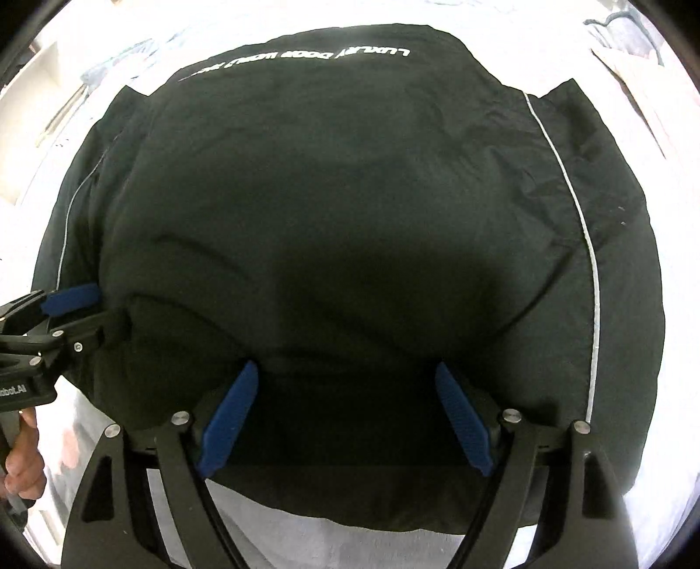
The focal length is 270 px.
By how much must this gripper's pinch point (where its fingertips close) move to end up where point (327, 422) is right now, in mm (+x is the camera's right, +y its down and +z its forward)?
(-9, 18, -22)

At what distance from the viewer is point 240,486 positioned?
0.326 feet

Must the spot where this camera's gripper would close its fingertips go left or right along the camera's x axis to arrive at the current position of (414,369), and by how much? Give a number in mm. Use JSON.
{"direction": "right", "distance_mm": 27}

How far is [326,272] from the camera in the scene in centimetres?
12.3

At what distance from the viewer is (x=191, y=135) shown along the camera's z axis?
16.0cm

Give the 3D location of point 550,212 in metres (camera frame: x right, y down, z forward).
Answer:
(0.120, -0.048, 0.123)

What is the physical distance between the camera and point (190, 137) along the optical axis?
6.29 inches

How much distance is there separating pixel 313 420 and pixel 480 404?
0.225 feet

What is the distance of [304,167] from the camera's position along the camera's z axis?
0.141 meters

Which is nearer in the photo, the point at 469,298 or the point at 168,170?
the point at 469,298

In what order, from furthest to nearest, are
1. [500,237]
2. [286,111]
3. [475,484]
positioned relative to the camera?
[286,111], [500,237], [475,484]

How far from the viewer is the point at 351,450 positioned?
10.3 cm

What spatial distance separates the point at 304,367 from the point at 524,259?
11.9 cm

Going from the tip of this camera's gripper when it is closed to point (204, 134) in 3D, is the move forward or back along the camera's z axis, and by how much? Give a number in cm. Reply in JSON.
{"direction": "forward", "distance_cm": 2.9}

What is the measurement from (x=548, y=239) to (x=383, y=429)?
0.131m

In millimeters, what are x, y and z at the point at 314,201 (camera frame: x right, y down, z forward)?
(-17, -48, 134)

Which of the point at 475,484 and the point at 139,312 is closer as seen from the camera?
the point at 475,484

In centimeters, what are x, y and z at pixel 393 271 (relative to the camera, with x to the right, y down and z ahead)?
(2.0, -1.0, 12.1)

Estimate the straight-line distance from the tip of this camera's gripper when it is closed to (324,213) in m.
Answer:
0.078

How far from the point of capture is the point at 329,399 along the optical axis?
110 millimetres

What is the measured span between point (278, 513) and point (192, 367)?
0.083 metres

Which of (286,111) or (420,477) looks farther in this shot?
(286,111)

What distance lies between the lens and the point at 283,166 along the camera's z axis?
142mm

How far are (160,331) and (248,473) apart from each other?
0.086 meters

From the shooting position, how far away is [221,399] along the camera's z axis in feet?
0.268

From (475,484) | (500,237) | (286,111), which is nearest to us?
(475,484)
